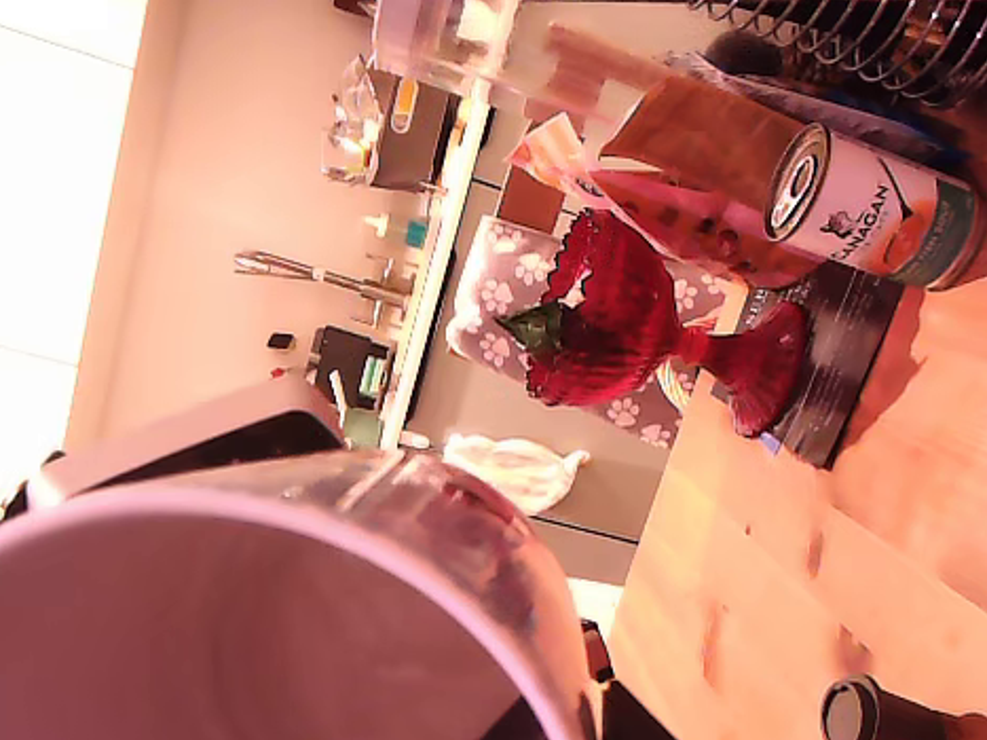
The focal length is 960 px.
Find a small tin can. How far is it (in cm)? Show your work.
Location: (859, 208)
Edges: (775, 174), (976, 253)
Span in the image = √((976 - 775)² + (253 - 174)²) = 216 px
True span ≈ 10.0 cm
Depth = focal length × true span / span in the image = 960 × 10.0 / 216 = 44.4 cm
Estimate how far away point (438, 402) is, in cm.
186.7
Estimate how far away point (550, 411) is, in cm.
190.6
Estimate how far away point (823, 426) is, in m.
0.55
